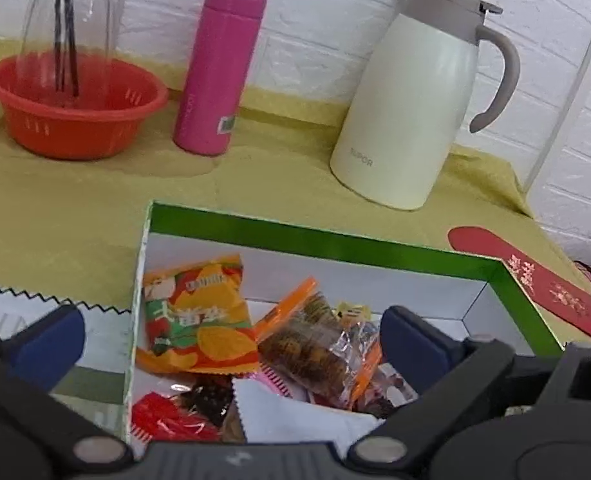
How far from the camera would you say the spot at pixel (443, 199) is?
0.630 meters
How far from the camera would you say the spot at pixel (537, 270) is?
0.544 meters
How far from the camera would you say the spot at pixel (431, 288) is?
0.371 meters
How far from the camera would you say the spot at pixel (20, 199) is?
0.341 meters
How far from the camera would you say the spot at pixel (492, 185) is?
0.683 meters
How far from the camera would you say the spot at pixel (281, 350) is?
0.276 meters
